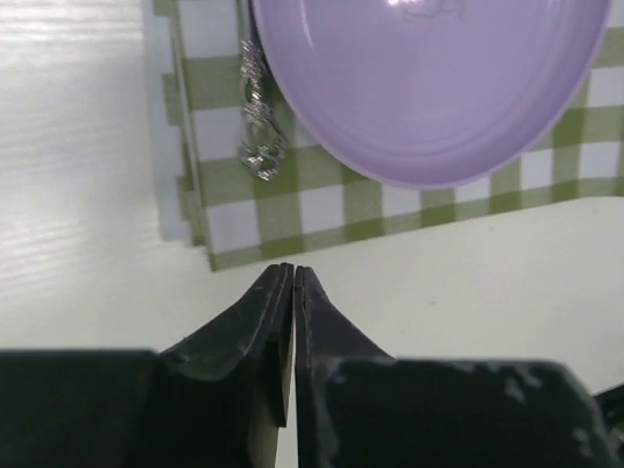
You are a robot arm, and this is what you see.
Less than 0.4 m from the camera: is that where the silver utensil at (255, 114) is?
Yes
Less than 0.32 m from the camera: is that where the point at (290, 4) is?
Yes
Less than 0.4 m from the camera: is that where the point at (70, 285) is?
Yes
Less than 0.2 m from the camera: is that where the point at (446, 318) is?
No
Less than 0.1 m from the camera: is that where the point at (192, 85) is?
No
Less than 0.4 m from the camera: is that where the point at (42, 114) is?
Yes
